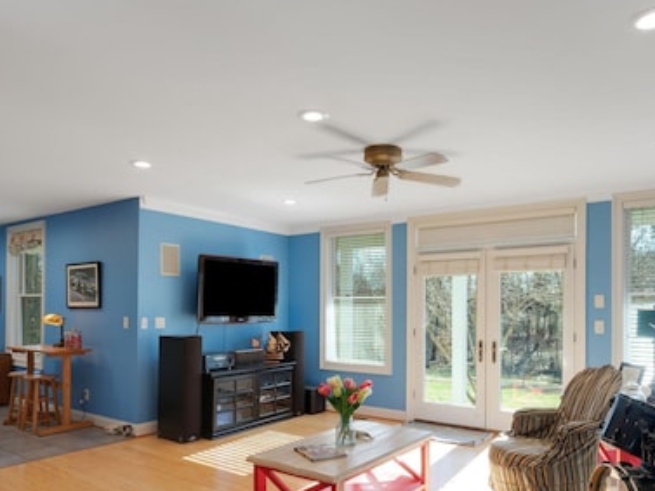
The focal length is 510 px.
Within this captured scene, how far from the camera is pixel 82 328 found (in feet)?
19.2

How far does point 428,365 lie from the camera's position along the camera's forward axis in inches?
230

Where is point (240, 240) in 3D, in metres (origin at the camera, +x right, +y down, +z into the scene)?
(-1.09, -0.04, 6.50)

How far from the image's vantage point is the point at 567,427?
3202 mm

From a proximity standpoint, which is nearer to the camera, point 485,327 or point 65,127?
point 65,127

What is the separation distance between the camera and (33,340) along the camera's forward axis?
265 inches

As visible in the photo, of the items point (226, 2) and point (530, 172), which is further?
point (530, 172)

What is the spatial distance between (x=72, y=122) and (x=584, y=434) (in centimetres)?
377

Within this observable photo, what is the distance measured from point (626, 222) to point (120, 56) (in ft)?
14.6

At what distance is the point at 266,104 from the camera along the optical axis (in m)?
2.89

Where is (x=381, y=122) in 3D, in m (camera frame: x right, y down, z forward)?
(0.32, -0.72, 3.12)

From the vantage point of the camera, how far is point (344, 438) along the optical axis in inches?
132

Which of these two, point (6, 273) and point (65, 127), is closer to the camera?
point (65, 127)

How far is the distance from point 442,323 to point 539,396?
4.20 feet

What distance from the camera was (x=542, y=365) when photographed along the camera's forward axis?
5096 millimetres

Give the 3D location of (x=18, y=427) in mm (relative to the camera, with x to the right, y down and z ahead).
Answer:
(-3356, 1991, 5398)

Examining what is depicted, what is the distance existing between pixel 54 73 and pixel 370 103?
5.14 feet

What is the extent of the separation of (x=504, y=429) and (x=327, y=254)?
3064 millimetres

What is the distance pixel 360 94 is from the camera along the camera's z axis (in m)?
2.74

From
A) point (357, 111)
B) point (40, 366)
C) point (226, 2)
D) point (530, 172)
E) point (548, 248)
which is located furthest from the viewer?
point (40, 366)

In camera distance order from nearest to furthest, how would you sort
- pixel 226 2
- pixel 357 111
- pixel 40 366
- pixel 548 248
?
1. pixel 226 2
2. pixel 357 111
3. pixel 548 248
4. pixel 40 366

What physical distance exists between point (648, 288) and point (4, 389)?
759 cm

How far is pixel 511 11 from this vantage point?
6.54ft
